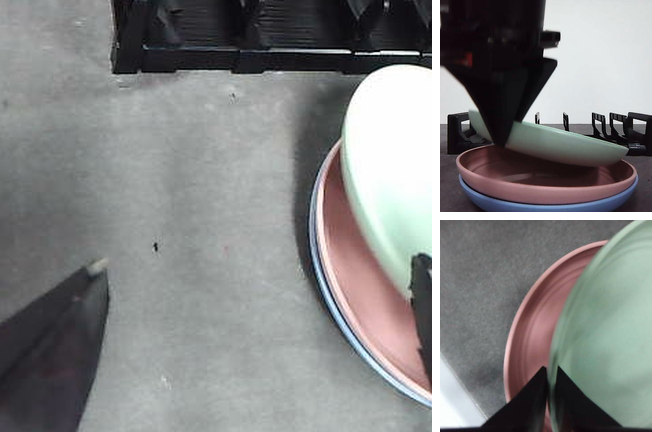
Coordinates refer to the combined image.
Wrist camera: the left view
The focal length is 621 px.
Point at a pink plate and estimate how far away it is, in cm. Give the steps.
Pixel: (354, 270)
Opposite edges: (320, 185), (409, 387)
Size in pixels = √((409 − 320)² + (387 − 185)²) = 221 px
Actual size ≈ 12.6 cm
Distance = focal length × actual size ÷ size in pixels = 621 × 12.6 ÷ 221 = 35.4 cm
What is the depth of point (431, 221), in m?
0.389
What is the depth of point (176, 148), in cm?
39.6
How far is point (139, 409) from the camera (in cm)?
32.2
